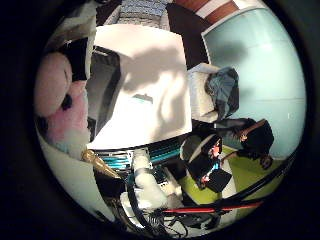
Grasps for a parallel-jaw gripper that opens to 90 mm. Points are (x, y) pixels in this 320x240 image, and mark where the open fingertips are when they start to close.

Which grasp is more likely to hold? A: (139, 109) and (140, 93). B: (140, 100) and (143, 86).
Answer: A

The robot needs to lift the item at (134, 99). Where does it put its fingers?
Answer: [[139, 106], [141, 96]]

